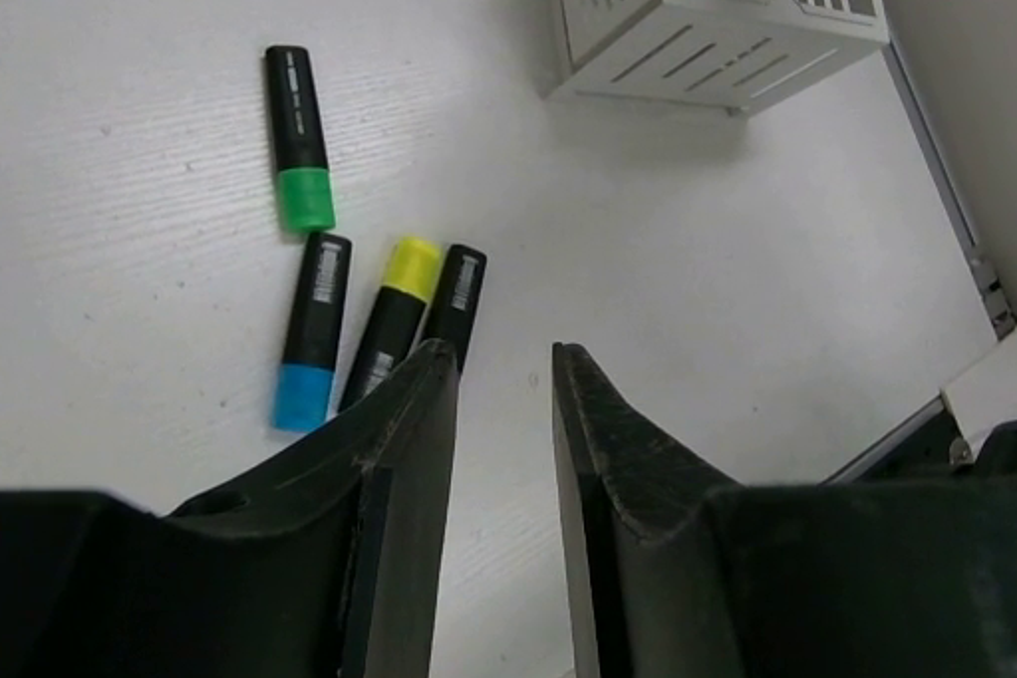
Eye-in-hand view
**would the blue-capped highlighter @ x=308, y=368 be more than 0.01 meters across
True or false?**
True

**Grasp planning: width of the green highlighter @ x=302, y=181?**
About 2.6 centimeters

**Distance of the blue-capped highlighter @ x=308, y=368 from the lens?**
About 39.3 centimeters

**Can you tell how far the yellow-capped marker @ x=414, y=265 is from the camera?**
About 43.3 centimeters

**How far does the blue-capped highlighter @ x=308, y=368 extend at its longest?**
About 10.2 centimeters

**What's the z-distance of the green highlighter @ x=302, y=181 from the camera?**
About 40.9 centimeters

